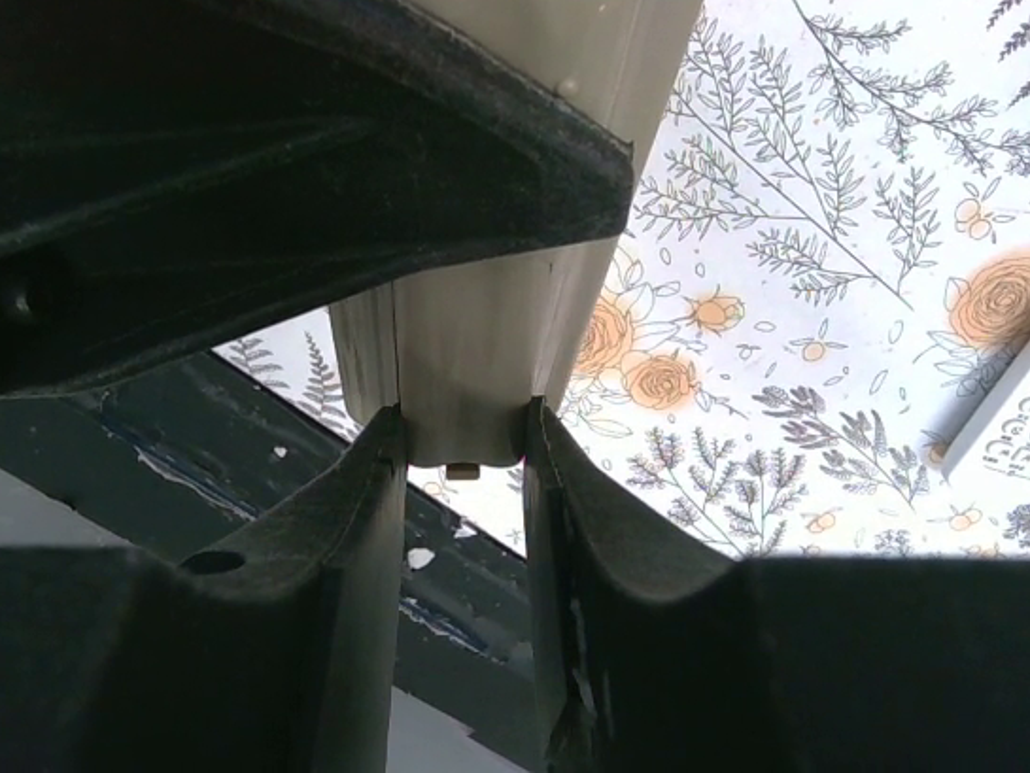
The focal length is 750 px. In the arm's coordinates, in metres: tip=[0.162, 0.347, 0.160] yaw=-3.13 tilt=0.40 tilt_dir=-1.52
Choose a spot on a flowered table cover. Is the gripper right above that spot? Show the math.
Flowered table cover: pixel (849, 242)
Spot straight below the gripper: (468, 423)
Gap right in the picture ≈ 0.143 m
Gap up in the picture ≈ -0.016 m (measured in the arm's xy plane; from this camera angle, the point appears above the landing spot)
Picture right, in the arm's axes = (cos(yaw), sin(yaw)) = (cos(-3.13), sin(-3.13)) = (-1.000, -0.012)
Picture up, in the arm's axes = (-sin(yaw), cos(yaw)) = (0.012, -1.000)
Move = gap right × picture right + gap up × picture up = 0.143 × (-1.000, -0.012) + (-0.016) × (0.012, -1.000) = (-0.143, 0.014) m
Target = tip + move = (0.162, 0.347) + (-0.143, 0.014) = (0.019, 0.361) m
Distance to move = √((-0.143)² + 0.014²) = 0.144 m
Lined up (within 0.02 m)? 0.144 ≥ 0.02, so no
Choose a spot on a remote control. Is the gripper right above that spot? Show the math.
Remote control: pixel (1017, 441)
Spot straight below the gripper: (468, 423)
Gap right in the picture ≈ 0.224 m
Gap up in the picture ≈ -0.096 m
Picture right, in the arm's axes = (cos(yaw), sin(yaw)) = (cos(-3.13), sin(-3.13)) = (-1.000, -0.012)
Picture up, in the arm's axes = (-sin(yaw), cos(yaw)) = (0.012, -1.000)
Move = gap right × picture right + gap up × picture up = 0.224 × (-1.000, -0.012) + (-0.096) × (0.012, -1.000) = (-0.225, 0.093) m
Target = tip + move = (0.162, 0.347) + (-0.225, 0.093) = (-0.063, 0.440) m
Distance to move = √((-0.225)² + 0.093²) = 0.243 m
Lined up (within 0.02 m)? 0.243 ≥ 0.02, so no
